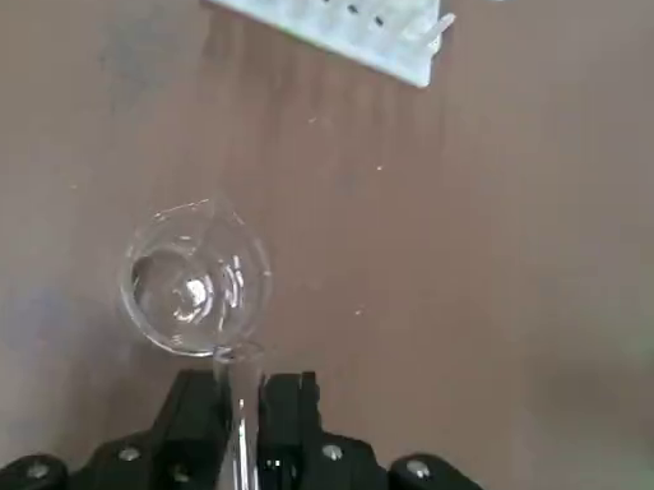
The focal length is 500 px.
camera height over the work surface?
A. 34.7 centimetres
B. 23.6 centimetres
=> A.
